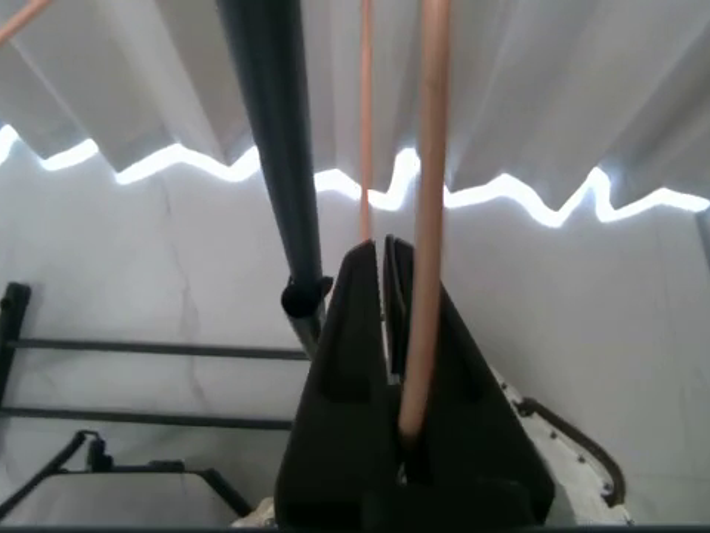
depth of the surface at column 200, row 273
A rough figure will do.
about 108 centimetres
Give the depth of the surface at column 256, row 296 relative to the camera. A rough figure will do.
about 107 centimetres
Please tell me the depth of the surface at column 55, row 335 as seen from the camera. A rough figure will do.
about 102 centimetres
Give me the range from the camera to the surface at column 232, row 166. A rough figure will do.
about 111 centimetres
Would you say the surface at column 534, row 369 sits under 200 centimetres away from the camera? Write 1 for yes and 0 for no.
1
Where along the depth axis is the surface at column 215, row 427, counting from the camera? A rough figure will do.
about 98 centimetres
